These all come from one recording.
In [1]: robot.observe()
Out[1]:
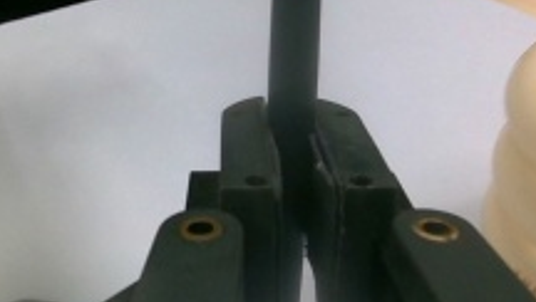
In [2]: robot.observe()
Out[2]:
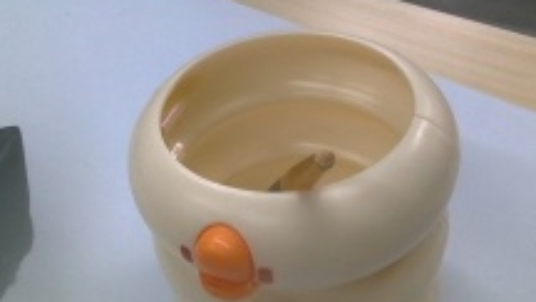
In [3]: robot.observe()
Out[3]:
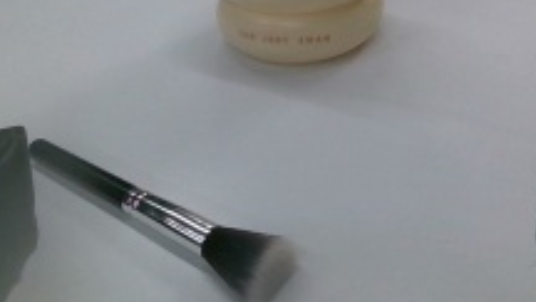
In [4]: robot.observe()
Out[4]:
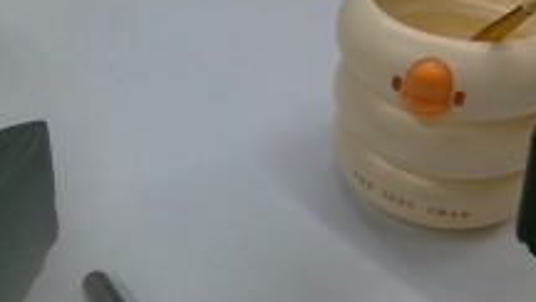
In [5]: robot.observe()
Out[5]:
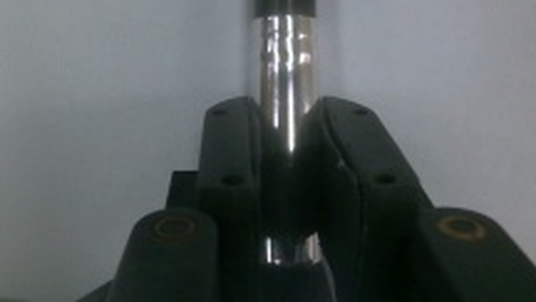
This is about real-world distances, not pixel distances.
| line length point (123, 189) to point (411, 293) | 6.2 cm |
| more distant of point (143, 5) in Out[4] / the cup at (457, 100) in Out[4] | point (143, 5) in Out[4] |
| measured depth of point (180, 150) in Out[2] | 19.1 cm |
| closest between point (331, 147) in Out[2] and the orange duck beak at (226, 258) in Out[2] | the orange duck beak at (226, 258) in Out[2] |
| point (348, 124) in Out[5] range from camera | 8.3 cm |
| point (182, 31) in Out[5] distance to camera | 10.7 cm |
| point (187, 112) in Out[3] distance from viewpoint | 28.7 cm |
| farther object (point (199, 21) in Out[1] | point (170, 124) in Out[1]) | point (199, 21) in Out[1] |
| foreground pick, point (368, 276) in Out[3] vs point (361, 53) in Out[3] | point (368, 276) in Out[3] |
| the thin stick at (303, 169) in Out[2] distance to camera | 13.6 cm |
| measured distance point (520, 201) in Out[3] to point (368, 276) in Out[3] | 7.1 cm |
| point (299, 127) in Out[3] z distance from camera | 26.9 cm |
